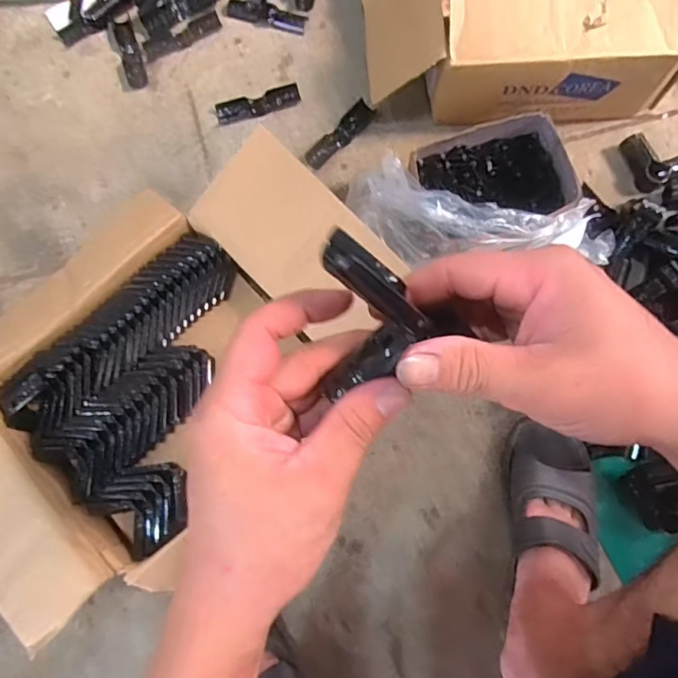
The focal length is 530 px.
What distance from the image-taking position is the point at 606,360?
0.690 feet

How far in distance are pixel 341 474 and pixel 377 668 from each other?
0.527 metres

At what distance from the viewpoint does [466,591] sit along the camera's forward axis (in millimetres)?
649

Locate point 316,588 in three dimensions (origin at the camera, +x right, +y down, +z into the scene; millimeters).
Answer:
(-28, 308, 648)

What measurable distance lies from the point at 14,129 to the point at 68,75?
126mm

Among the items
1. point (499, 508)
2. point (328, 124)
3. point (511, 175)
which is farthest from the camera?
point (328, 124)

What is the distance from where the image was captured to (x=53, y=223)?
78.7cm

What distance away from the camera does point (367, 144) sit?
79.0 centimetres

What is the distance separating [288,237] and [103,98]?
1.590 ft

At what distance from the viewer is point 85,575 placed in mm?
536

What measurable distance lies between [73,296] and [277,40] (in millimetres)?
533

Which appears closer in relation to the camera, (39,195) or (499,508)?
(499,508)

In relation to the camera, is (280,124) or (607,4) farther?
(280,124)

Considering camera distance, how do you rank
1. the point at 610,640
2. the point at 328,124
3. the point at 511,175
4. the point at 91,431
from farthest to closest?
the point at 328,124
the point at 511,175
the point at 91,431
the point at 610,640

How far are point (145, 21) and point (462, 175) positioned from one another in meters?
0.597

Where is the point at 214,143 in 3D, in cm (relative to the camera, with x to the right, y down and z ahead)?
(-19.0, -29.9, 80.5)

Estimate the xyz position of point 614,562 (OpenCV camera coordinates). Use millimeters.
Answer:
(332, 269, 634)

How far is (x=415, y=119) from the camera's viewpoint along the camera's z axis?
802 mm

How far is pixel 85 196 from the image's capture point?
2.626 feet

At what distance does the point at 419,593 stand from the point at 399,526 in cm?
8.2

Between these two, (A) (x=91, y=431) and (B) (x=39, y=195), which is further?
(B) (x=39, y=195)

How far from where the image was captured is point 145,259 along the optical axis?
2.055 feet

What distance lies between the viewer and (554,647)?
53.0 centimetres
